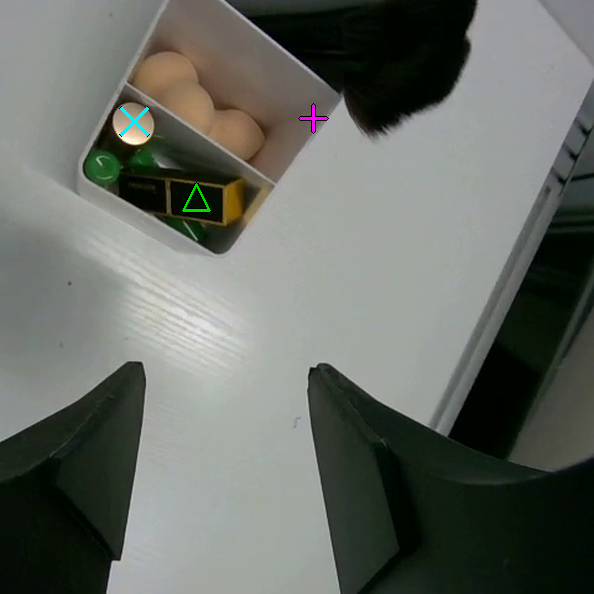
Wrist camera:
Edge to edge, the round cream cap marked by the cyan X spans 2.1 centimetres.
